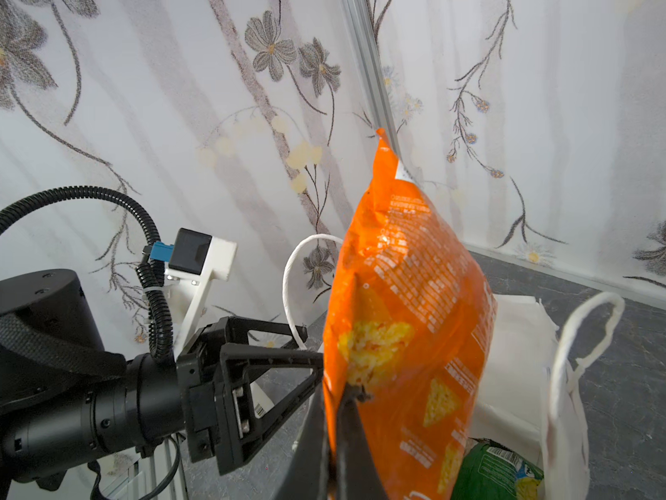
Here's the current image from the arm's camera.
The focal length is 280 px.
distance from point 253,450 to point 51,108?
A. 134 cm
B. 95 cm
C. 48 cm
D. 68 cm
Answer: C
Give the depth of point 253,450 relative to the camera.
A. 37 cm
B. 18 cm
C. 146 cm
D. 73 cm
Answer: B
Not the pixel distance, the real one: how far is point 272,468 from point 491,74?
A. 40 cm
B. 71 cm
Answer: B
